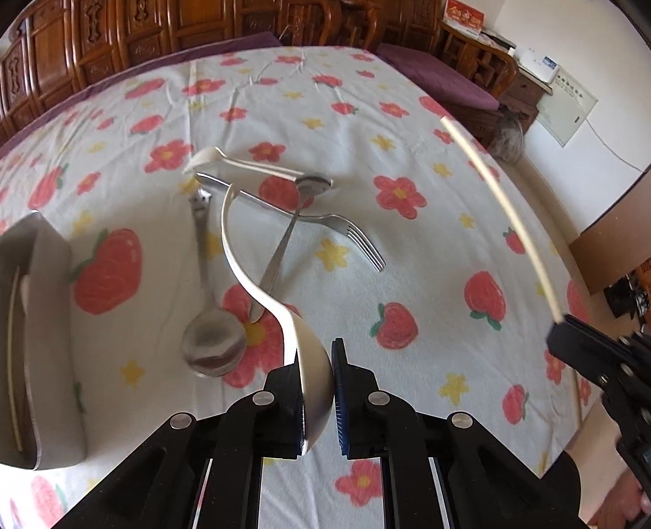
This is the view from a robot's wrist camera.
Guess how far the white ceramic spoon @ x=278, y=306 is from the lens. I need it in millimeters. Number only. 127
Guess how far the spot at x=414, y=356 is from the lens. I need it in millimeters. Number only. 175
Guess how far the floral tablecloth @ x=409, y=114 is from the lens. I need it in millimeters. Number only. 341
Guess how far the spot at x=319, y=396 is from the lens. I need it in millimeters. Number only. 94
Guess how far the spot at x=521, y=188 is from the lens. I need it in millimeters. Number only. 1217
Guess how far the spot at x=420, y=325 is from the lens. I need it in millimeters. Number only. 187
